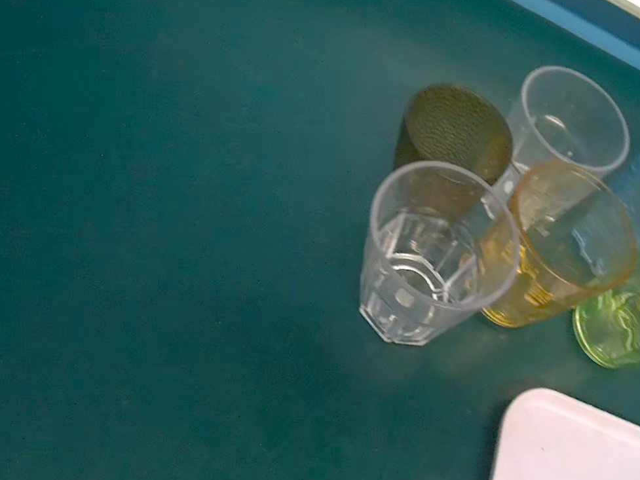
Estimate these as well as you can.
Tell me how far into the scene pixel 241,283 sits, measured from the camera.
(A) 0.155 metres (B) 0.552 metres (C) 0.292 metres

C

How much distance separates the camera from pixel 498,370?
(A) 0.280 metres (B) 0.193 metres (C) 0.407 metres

A

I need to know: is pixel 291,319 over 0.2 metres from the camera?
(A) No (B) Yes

B

